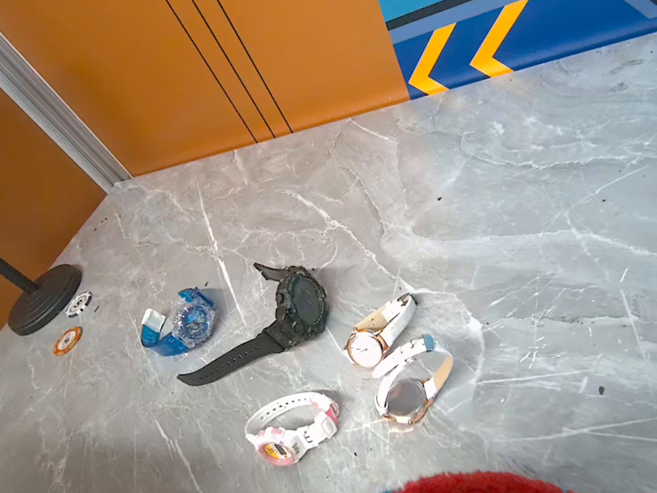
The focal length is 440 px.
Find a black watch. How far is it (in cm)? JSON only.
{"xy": [302, 312], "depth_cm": 35.9}
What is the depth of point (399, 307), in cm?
35.7
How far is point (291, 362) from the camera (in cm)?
38.1
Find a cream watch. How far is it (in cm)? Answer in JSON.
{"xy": [371, 339], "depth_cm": 33.0}
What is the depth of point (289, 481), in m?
0.314
